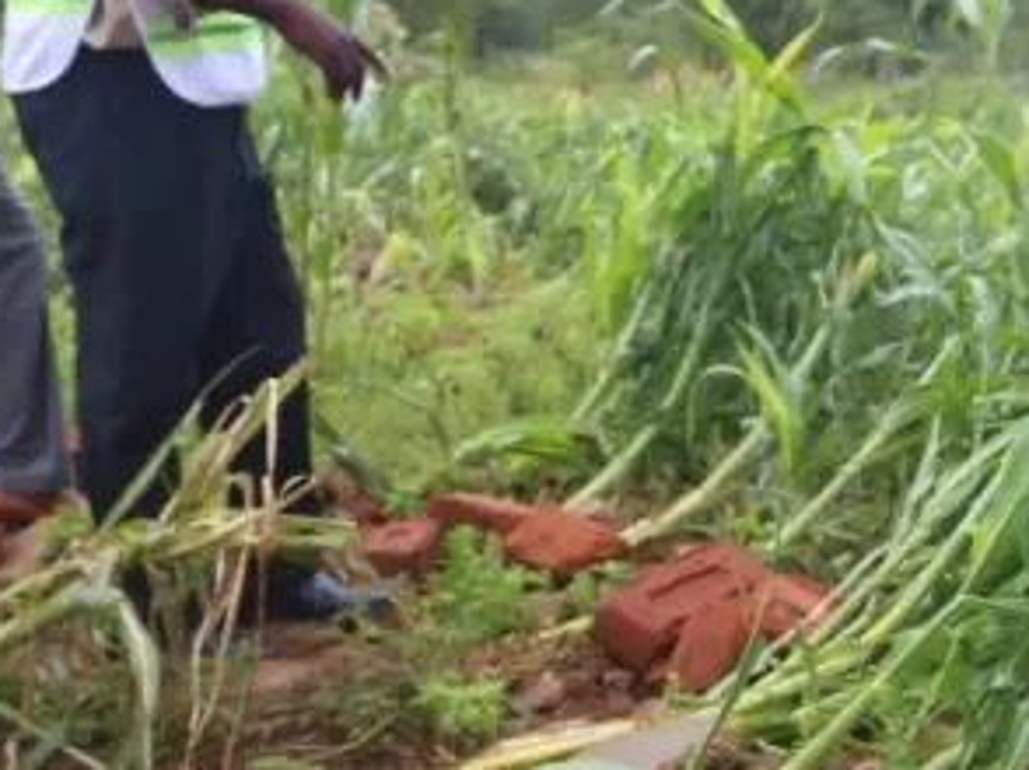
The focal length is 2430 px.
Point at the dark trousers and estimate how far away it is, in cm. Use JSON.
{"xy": [166, 274], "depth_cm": 381.6}
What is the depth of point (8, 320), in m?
4.398
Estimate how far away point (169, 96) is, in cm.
381.2
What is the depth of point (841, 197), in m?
4.164
